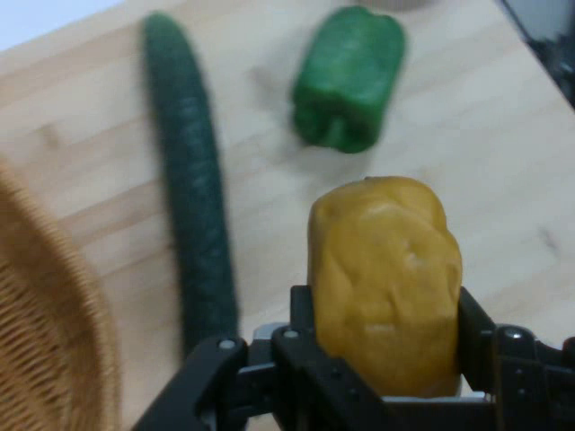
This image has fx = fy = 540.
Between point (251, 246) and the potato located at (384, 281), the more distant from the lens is point (251, 246).
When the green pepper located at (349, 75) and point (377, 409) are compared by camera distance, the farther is the green pepper located at (349, 75).
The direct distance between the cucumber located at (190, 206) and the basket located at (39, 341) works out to 12.3 centimeters.
